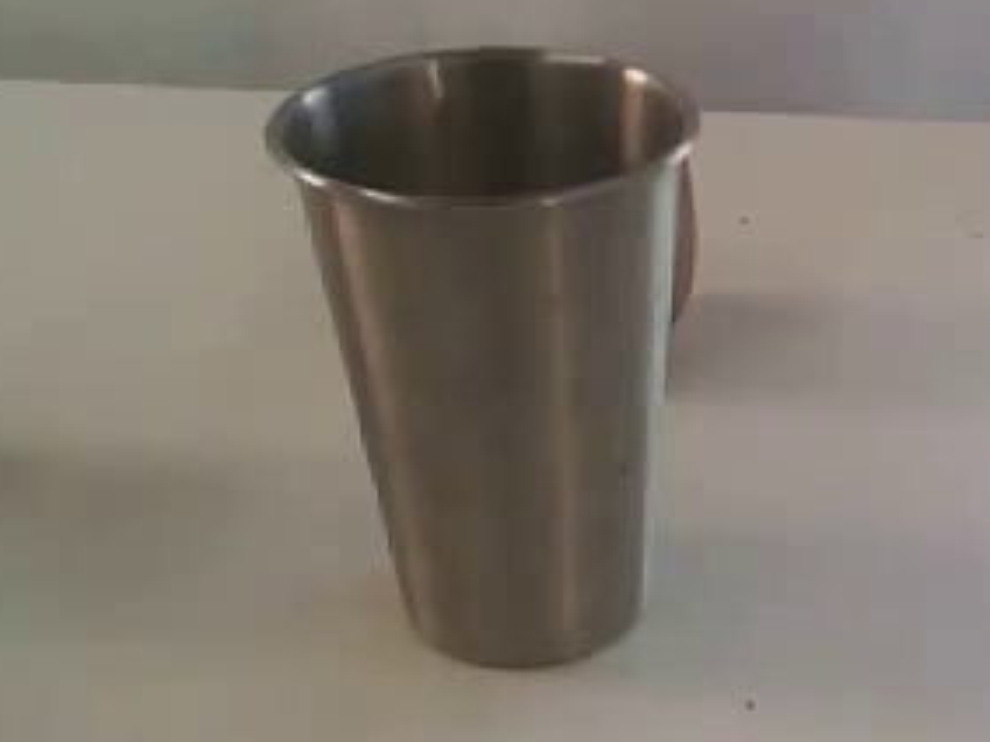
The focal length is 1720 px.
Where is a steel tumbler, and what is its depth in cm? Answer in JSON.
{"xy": [498, 355], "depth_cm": 34.5}
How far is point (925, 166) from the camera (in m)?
0.68
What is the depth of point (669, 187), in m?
0.35
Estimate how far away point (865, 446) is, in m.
0.50
